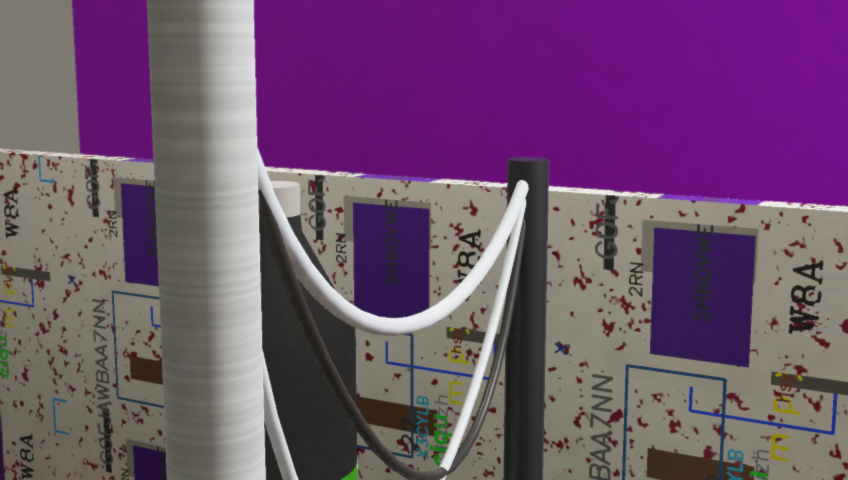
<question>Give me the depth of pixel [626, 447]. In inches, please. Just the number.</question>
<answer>30.6</answer>
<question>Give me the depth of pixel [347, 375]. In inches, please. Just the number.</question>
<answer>24.0</answer>
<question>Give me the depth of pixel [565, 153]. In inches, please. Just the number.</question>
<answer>157.2</answer>
